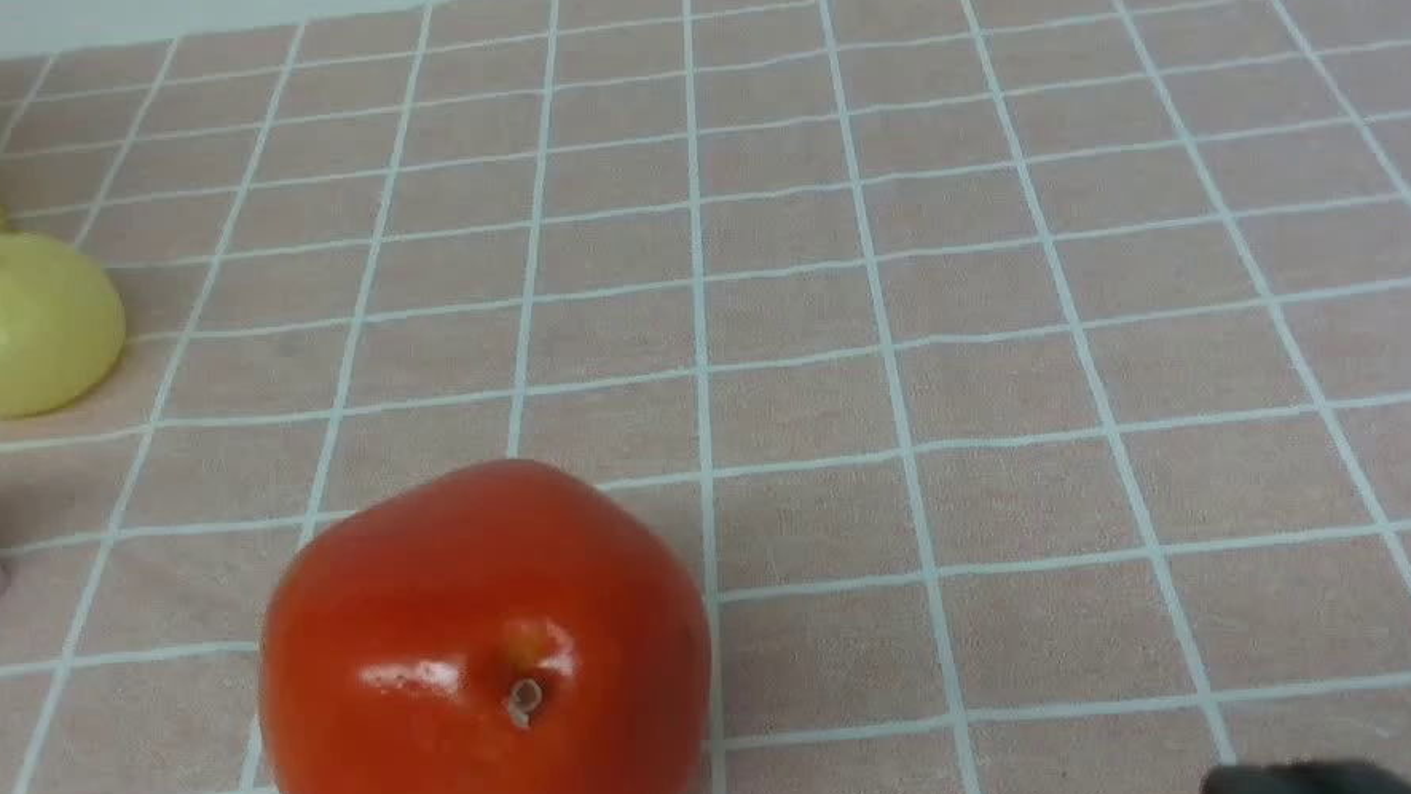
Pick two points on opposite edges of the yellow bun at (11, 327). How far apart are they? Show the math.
Actual span ≈ 4.9 cm
Endpoints: (11, 231), (11, 418)
Apparent span = 418 − 231 = 187 px
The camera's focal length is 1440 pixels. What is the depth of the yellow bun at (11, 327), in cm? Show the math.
Depth = focal length × actual span / apparent span = 1440 × 4.9 / 187 = 37.7 cm
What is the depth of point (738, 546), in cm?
32.1
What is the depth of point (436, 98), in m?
0.486
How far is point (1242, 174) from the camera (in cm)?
39.7
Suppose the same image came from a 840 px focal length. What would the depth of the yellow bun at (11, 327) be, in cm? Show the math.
Depth = focal length × actual span / apparent span = 840 × 4.9 / 187 = 22.0 cm
